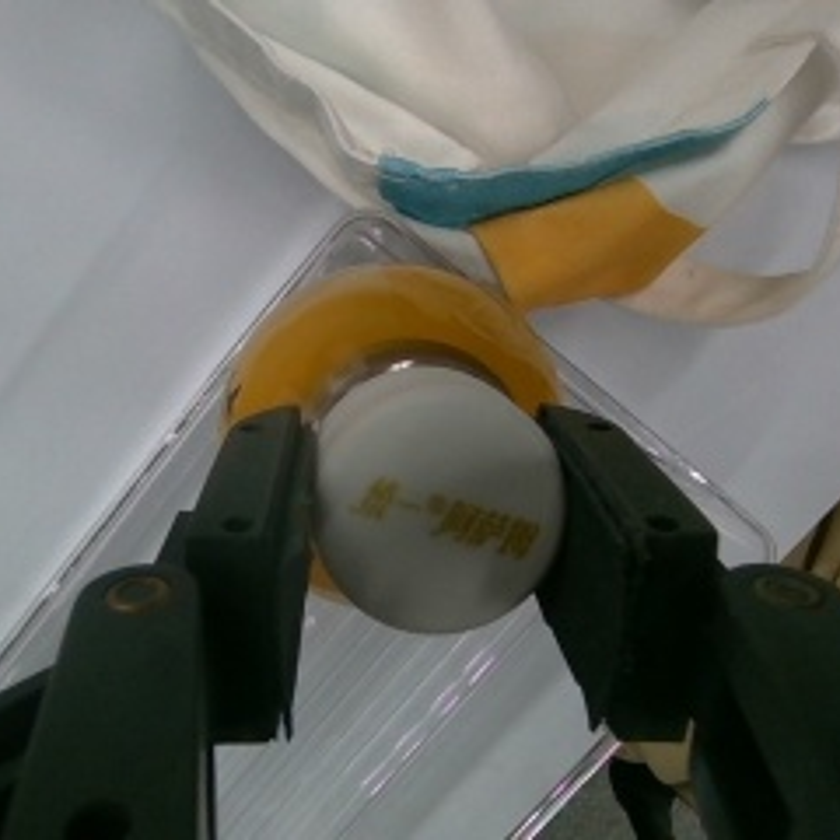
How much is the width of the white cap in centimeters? About 2.9 cm.
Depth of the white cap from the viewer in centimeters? Around 8.7 cm.
